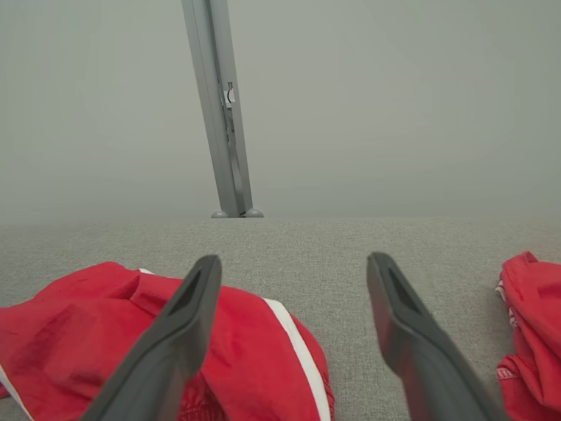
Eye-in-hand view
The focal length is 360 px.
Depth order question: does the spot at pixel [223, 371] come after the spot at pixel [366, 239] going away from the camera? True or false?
False.
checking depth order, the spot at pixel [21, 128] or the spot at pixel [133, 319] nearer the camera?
The spot at pixel [133, 319].
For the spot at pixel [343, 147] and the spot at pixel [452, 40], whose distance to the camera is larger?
The spot at pixel [343, 147].
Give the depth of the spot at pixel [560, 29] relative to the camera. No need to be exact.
~0.57 m.
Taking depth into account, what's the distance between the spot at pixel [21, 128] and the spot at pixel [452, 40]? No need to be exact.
~0.87 m.
